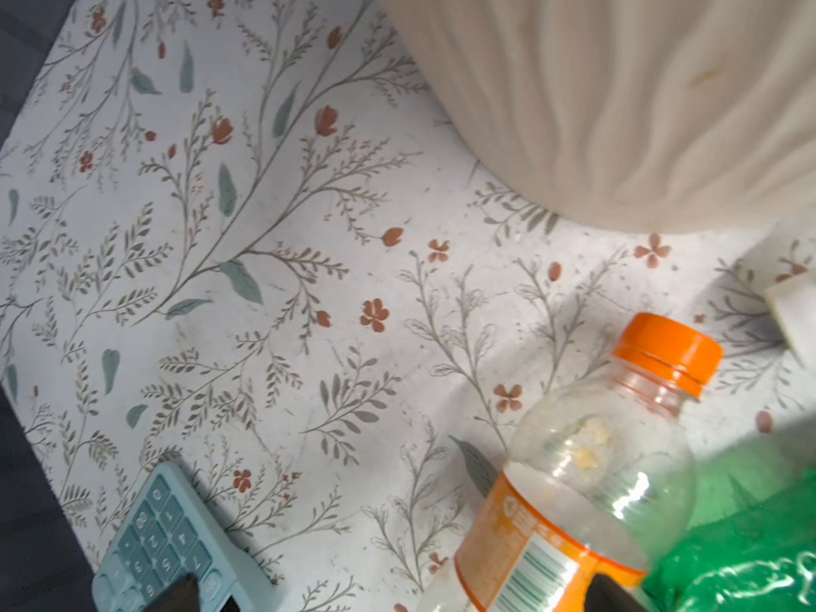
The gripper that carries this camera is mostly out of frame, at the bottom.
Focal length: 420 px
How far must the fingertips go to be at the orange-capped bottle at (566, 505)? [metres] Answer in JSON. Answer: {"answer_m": 0.078}
